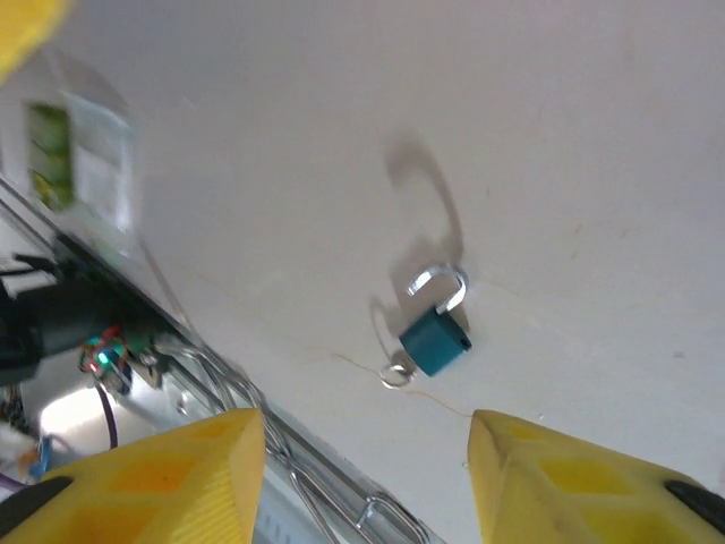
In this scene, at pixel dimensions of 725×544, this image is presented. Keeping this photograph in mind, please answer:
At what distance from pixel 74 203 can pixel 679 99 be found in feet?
1.495

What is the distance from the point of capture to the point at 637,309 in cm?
15.3

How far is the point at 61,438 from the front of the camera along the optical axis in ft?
2.090

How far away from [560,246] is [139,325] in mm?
345

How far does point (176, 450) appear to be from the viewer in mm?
72

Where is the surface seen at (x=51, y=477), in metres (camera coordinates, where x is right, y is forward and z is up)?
(-0.045, 0.064, -0.030)

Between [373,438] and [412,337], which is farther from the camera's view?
[373,438]

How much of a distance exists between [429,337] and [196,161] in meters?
0.194

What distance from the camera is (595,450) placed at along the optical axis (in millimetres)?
72

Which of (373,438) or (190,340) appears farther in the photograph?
(190,340)

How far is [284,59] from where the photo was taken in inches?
8.78

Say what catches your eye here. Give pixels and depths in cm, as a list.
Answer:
- padlock [434, 340]: 19.5 cm
- key [394, 372]: 22.7 cm

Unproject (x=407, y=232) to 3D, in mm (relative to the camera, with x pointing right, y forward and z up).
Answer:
(21, 203, 18)

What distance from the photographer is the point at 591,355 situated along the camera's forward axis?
0.166 m

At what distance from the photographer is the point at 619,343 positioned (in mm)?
159

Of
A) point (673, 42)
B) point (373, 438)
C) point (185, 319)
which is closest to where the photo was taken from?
point (673, 42)

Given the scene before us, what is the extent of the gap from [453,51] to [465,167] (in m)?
0.044

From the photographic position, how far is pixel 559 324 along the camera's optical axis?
0.171m
